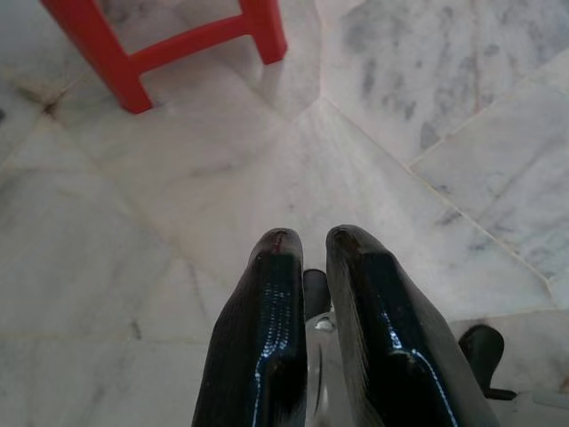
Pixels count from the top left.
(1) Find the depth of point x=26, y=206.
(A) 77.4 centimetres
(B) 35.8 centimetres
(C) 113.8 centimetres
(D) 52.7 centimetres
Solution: (A)
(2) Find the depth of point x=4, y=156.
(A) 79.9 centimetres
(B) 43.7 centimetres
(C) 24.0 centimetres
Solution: (A)
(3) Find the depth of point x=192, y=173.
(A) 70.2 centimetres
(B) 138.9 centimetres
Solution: (A)
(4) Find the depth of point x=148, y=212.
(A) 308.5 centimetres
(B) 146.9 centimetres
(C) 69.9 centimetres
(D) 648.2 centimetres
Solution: (C)
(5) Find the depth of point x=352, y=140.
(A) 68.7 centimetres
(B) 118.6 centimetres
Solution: (A)
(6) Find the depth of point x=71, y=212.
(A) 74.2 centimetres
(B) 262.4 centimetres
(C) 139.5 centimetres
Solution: (A)
